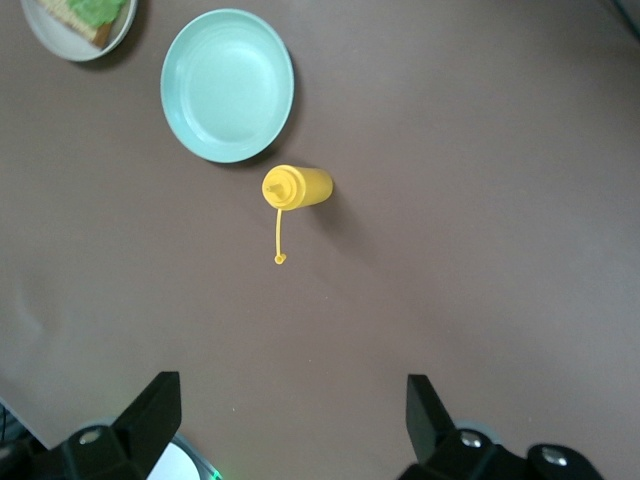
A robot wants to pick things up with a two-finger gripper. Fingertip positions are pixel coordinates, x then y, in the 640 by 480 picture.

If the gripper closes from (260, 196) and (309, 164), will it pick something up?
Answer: Yes

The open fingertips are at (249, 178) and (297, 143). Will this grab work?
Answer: No

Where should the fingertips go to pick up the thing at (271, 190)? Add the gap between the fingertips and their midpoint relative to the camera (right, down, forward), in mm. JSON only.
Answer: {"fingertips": [[284, 154], [292, 218]], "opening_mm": 69, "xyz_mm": [-37, -59, 417]}

